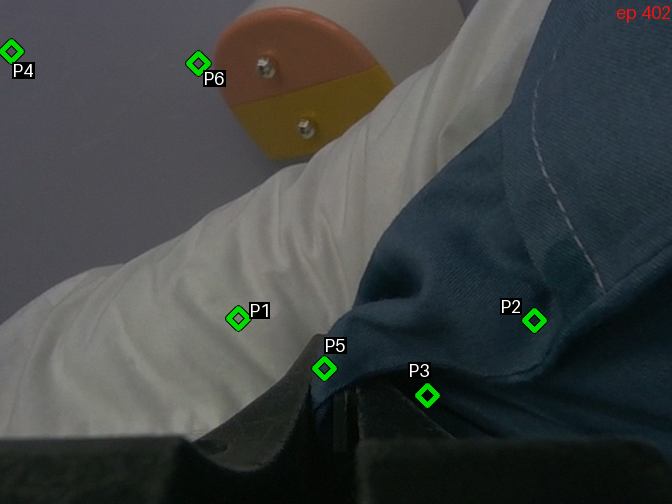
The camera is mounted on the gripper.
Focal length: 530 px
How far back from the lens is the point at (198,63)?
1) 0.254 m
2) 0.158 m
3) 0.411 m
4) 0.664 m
4
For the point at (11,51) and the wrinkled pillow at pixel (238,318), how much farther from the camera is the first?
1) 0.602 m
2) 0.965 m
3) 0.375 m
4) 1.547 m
3
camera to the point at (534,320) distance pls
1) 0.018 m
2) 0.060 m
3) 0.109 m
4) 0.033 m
3
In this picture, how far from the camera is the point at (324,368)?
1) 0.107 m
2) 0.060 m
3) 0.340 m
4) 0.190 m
1
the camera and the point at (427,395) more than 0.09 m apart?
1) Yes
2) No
1
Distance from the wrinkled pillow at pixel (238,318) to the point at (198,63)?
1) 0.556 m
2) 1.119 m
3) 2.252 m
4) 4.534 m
1
